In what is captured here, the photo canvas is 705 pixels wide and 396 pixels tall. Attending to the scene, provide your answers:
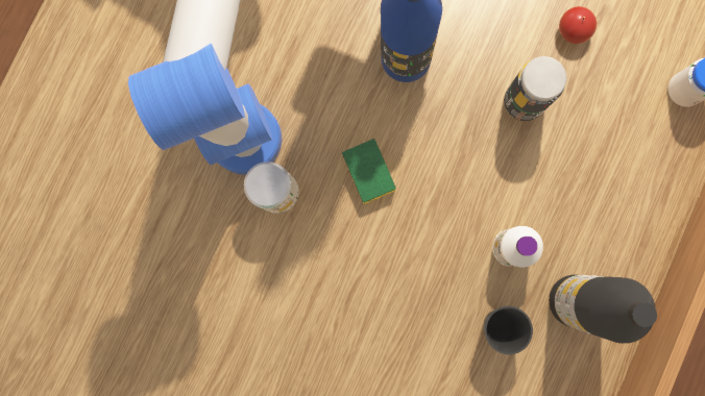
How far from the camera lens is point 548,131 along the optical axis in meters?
1.17

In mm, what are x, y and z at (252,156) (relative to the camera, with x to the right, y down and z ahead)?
(-168, -69, 1158)

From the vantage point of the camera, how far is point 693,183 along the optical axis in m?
1.15

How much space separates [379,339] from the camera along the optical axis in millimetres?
1154

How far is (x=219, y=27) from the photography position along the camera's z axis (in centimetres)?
80.8

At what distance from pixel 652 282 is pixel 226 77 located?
2.575ft

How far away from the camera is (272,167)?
3.538ft

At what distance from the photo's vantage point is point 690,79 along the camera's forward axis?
1083 millimetres

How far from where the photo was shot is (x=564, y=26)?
1147mm

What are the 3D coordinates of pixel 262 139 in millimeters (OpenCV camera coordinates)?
(-137, -90, 1048)

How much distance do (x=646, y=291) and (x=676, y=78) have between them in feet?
1.40

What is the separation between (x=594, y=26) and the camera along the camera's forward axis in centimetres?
114.1

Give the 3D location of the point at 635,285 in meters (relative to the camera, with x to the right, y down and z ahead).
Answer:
(0.376, 0.116, 0.903)

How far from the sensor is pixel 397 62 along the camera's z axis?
1.08 meters
